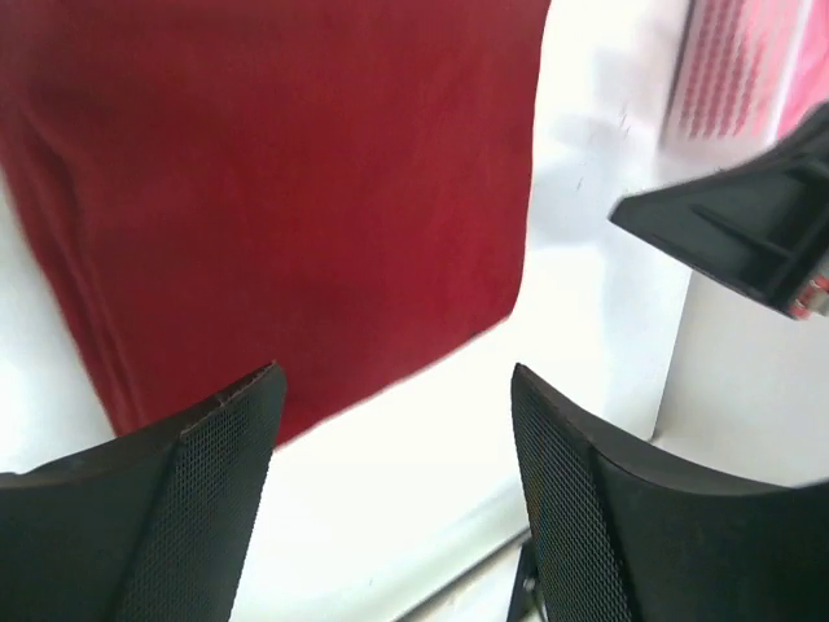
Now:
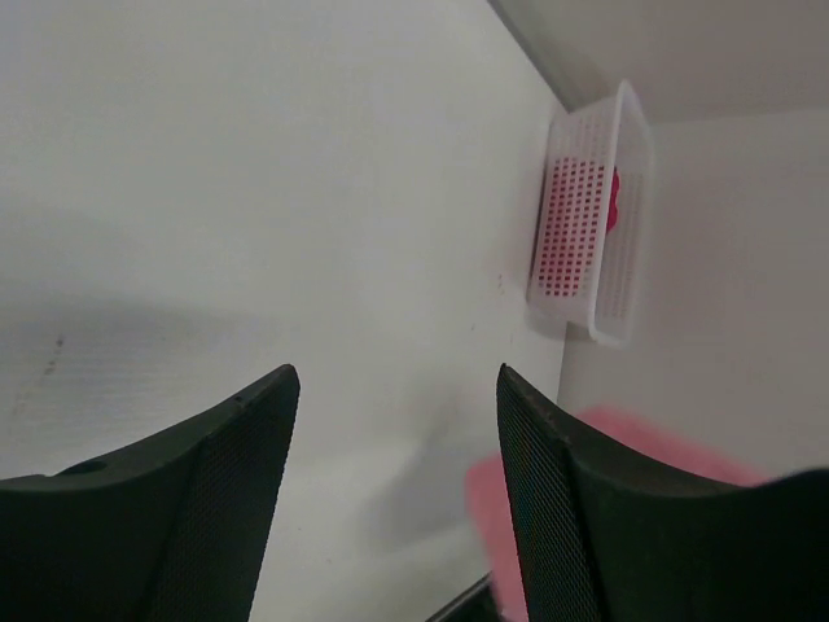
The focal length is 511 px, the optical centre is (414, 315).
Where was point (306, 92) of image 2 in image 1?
out of view
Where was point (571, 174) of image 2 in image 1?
out of view
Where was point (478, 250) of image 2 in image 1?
[592, 68]
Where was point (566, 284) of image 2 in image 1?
[725, 119]
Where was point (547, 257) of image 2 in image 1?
[697, 81]
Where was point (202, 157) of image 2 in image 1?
out of view
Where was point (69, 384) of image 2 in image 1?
out of view
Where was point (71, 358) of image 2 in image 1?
out of view
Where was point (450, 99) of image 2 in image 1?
out of view
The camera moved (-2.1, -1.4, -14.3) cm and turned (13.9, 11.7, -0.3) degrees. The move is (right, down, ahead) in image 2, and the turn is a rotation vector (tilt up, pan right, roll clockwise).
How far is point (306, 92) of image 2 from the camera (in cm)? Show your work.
Same point in image 1: out of view, so can't triangulate
Estimated depth ≈ 35.3 cm
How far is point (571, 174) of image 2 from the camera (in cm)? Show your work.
Same point in image 1: out of view, so can't triangulate
Estimated depth ≈ 69.6 cm
